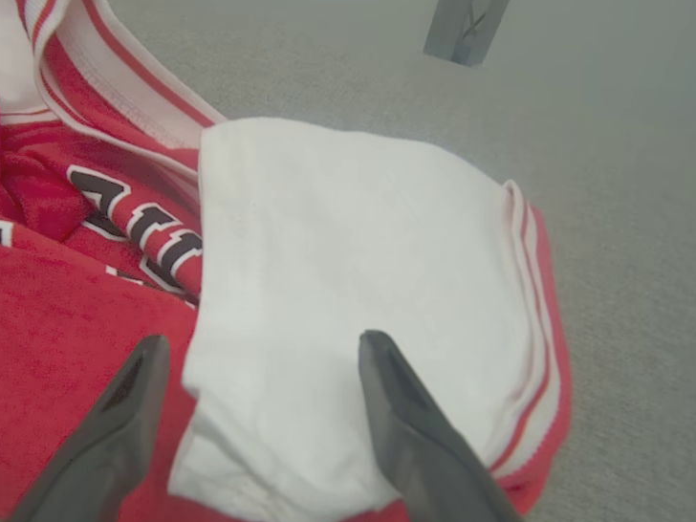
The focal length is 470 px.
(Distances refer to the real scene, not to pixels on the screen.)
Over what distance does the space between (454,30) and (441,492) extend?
23.70 inches

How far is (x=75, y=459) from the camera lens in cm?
6.3

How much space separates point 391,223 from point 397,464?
76 mm

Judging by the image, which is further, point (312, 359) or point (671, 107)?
point (671, 107)

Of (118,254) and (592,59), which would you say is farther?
(592,59)

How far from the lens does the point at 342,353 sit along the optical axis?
0.377ft

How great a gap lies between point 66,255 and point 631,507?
175 millimetres

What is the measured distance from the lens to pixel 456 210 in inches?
6.04

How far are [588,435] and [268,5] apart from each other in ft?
2.041

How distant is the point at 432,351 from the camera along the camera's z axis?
0.123 metres

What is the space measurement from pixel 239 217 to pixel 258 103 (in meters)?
0.129

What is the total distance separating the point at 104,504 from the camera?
62 millimetres

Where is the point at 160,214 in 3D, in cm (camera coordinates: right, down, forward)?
(-5.6, -1.4, 13.7)

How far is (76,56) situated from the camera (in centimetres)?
13.6

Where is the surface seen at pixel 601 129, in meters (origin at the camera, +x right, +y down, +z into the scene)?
(0.133, -0.069, 0.287)

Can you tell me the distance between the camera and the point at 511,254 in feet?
0.498

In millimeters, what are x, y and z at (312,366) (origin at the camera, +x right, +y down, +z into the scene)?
(-9, 25, 111)

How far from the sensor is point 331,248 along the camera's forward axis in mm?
133

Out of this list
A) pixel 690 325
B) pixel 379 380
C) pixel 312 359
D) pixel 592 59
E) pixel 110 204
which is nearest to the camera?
pixel 379 380

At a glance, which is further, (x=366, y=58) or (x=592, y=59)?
(x=592, y=59)

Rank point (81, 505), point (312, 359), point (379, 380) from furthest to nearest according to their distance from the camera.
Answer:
point (312, 359) > point (379, 380) > point (81, 505)

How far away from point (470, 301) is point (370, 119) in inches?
5.51

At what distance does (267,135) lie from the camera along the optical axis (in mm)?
148
